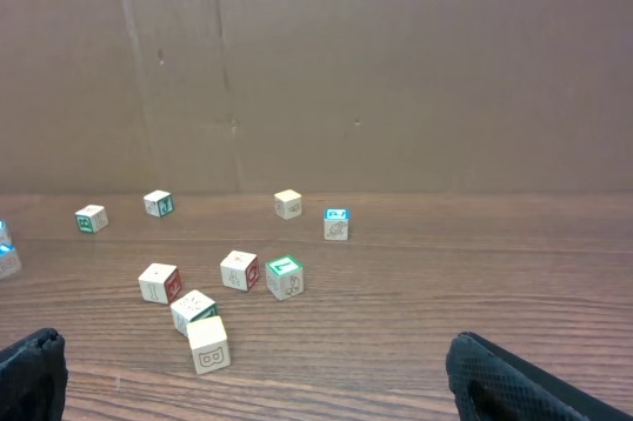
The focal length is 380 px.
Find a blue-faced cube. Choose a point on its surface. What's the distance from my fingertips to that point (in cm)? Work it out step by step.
Where the fingertips would meet: at (265, 350), depth ≈ 9.5 cm
Blue-faced cube: at (337, 221), depth ≈ 47.7 cm
Ahead = object depth - fingertip depth = 47.7 - 9.5 = 38.2 cm
Right of the fingertips ≈ 8.9 cm
Down from the fingertips ≈ -2.0 cm
Total distance = √(ahead² + right² + down²) = √(38.2² + 8.9² + (-2.0)²) = 39.3 cm
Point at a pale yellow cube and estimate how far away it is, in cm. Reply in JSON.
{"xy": [207, 342], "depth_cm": 30.6}
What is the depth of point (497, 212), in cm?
52.2
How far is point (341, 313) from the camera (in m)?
0.37
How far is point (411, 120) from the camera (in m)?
0.56
